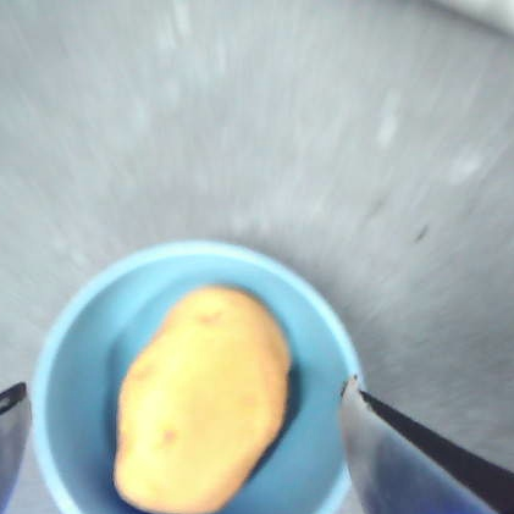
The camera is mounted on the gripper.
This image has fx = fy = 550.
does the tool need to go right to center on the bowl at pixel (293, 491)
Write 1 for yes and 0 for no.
1
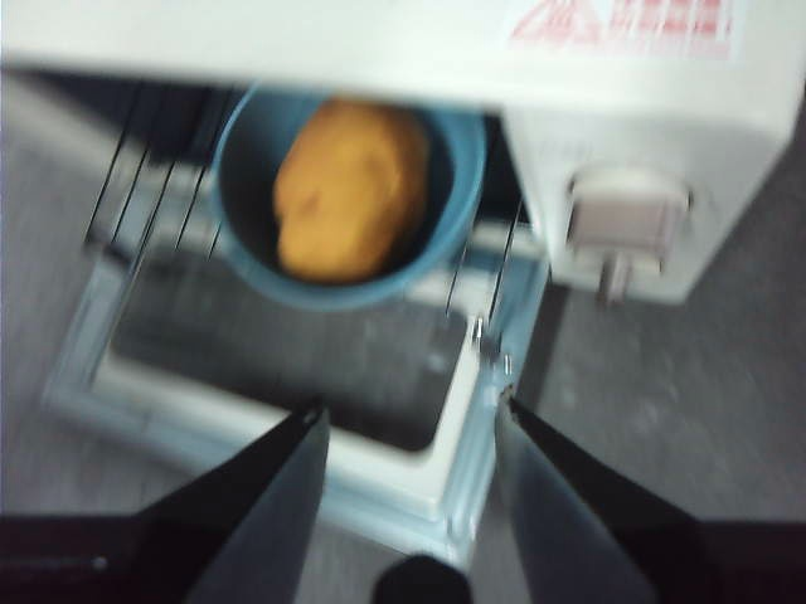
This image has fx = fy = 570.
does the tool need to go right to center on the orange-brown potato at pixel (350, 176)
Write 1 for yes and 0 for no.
0
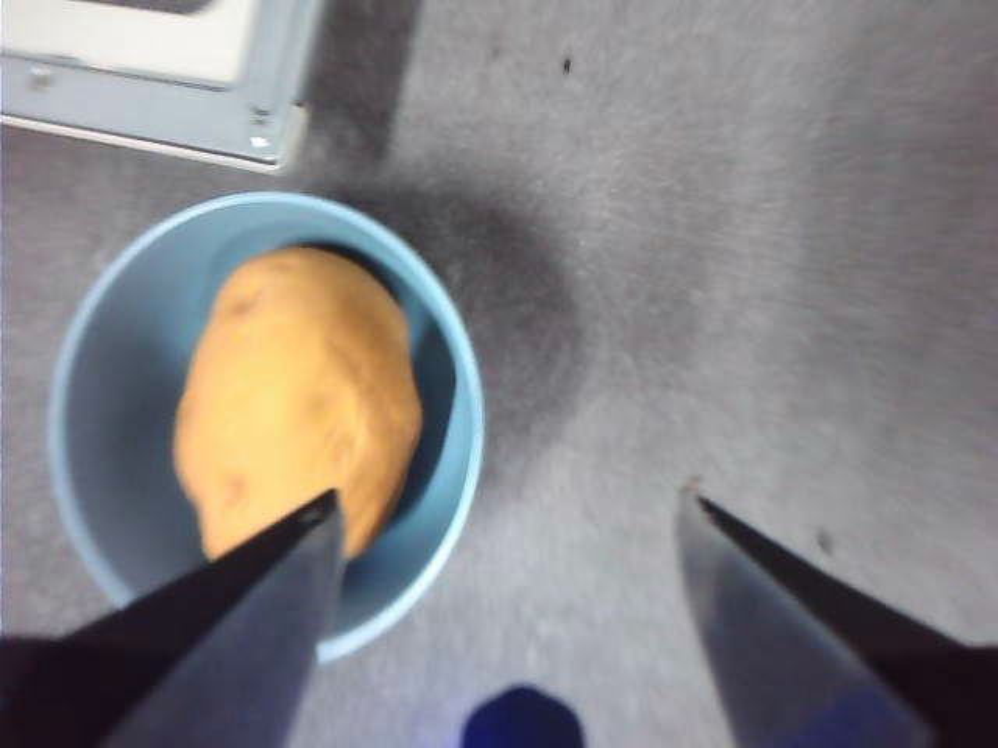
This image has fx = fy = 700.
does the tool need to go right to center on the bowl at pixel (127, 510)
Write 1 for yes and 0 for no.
0
